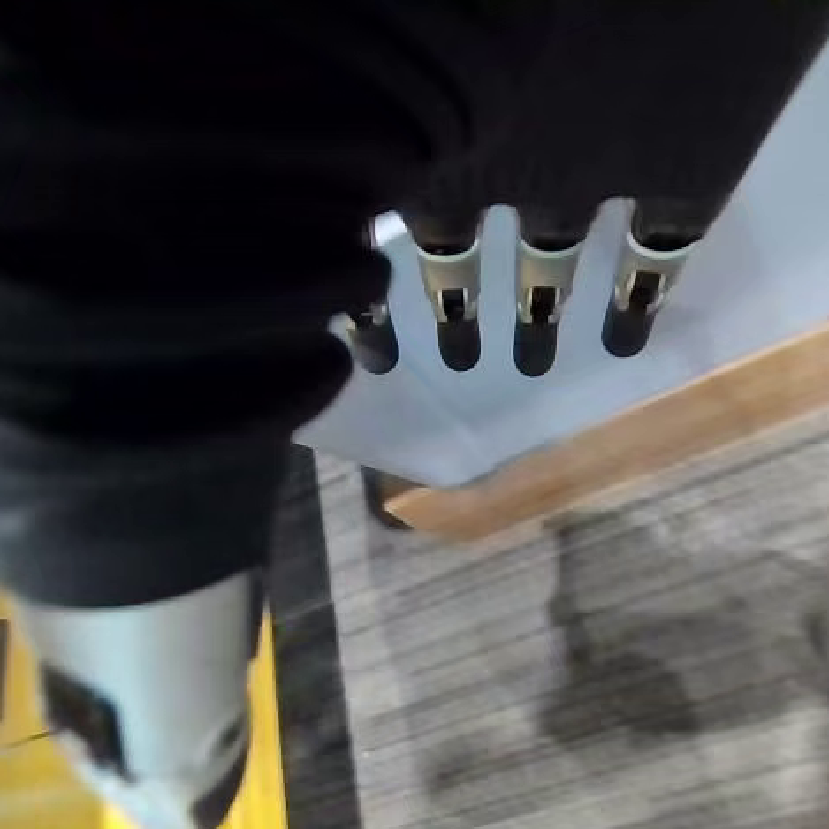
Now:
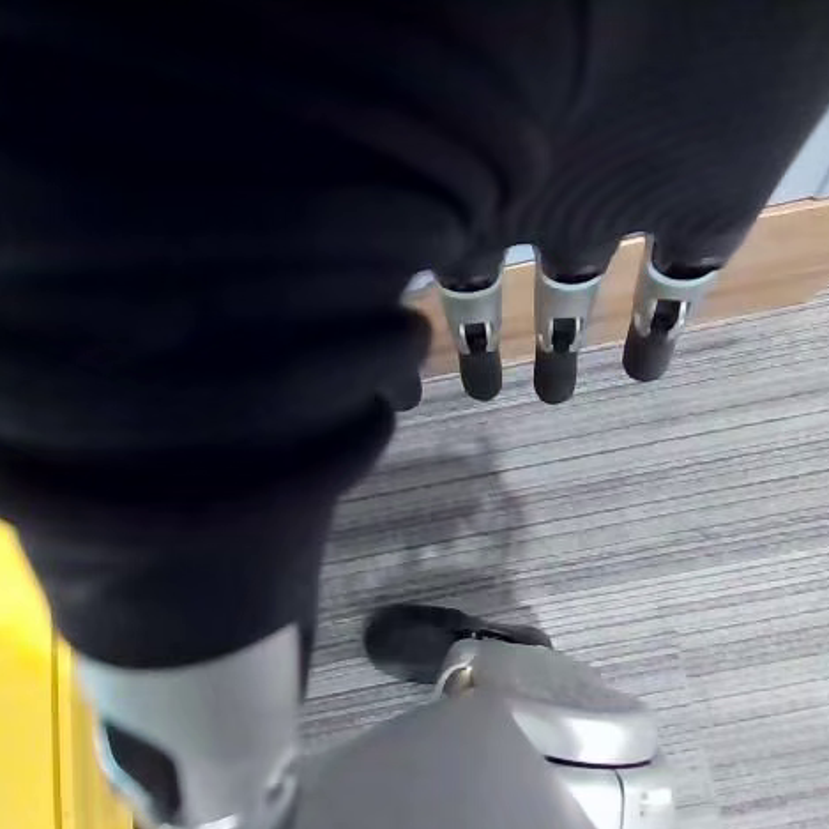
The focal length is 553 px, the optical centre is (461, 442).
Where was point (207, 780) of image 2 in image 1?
on the gripper
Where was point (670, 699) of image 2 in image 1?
out of view
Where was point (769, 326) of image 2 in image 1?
out of view
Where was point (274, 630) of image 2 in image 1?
on the gripper
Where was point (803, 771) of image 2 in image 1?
out of view
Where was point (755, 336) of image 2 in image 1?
out of view
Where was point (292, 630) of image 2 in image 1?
on the gripper
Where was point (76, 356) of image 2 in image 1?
on the gripper
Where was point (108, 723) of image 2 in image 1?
on the gripper
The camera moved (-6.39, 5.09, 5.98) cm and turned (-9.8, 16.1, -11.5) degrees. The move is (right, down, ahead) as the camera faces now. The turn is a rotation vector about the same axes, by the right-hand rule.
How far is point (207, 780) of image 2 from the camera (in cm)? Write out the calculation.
Same point in image 1: it moves with the camera, so can't triangulate
Estimated depth ≈ 7.8 cm
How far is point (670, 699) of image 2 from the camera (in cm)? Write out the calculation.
Same point in image 1: out of view, so can't triangulate
Estimated depth ≈ 52.3 cm
